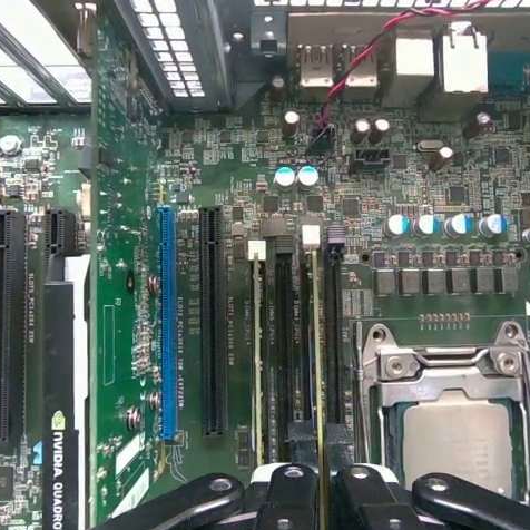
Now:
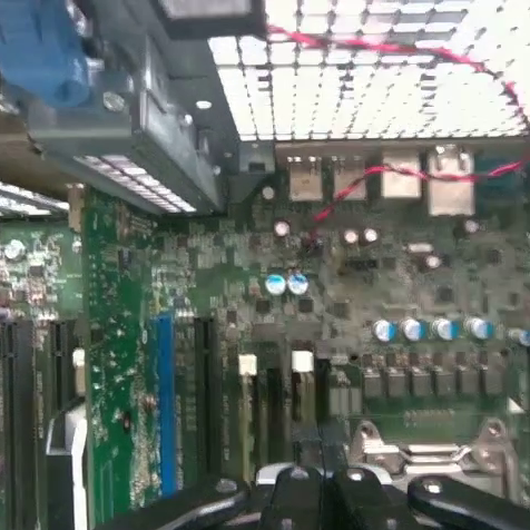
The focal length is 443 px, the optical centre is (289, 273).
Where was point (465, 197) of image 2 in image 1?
[480, 75]
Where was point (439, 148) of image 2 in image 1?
[453, 25]
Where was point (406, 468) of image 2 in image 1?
[423, 372]
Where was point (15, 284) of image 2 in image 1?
[8, 180]
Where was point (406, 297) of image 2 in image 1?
[418, 196]
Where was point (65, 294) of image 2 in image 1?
[61, 190]
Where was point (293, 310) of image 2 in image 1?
[302, 207]
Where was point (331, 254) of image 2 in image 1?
[341, 152]
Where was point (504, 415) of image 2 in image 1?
[521, 318]
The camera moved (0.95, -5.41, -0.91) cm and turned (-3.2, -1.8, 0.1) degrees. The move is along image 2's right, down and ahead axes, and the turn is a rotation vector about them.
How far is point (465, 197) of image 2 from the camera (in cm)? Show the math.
Same point in image 1: (480, 75)
Lens distortion: small
Corrected for the turn = (480, 75) rotated by (3.2, 1.8, -0.1) degrees = (502, 41)
Parallax in y = 41 − 197 = -156 px
Pixels from centre = 41 − 273 = -232 px
Depth = (focal length × move down − pixels from centre × move ahead) ÷ parallax = (443 × (-5.41) − (-232) × (-0.91)) ÷ (-156) = (-2396.63 − 211.12) ÷ (-156) = -2607.75 ÷ (-156) = 16.7 cm
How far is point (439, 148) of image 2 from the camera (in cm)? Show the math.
Same point in image 1: (453, 25)
Lens distortion: small
Corrected for the turn = (453, 25) rotated by (3.2, 1.8, -0.1) degrees = (474, -12)
Parallax in y = -12 − 148 = -160 px
Pixels from centre = -12 − 273 = -285 px
Depth = (focal length × move down − pixels from centre × move ahead) ÷ parallax = (443 × (-5.41) − (-285) × (-0.91)) ÷ (-160) = (-2396.63 − 259.35) ÷ (-160) = -2655.98 ÷ (-160) = 16.6 cm
